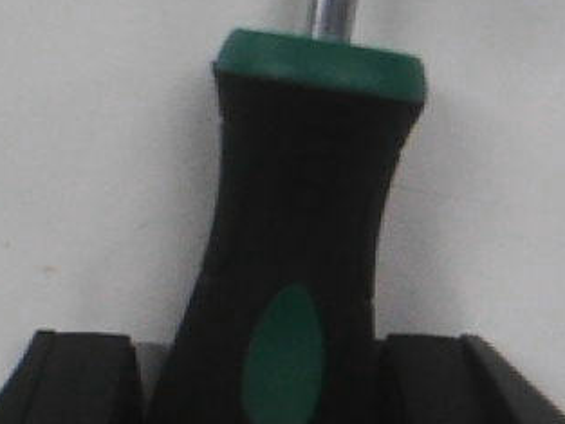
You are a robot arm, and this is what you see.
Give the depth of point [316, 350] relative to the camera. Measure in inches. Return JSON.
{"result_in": 3.9}
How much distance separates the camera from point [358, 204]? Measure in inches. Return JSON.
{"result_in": 4.0}
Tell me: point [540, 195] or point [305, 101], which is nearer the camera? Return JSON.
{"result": "point [305, 101]"}
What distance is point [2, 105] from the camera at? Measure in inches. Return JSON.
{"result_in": 4.7}
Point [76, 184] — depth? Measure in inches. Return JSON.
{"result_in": 4.7}
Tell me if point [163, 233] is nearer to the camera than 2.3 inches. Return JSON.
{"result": false}
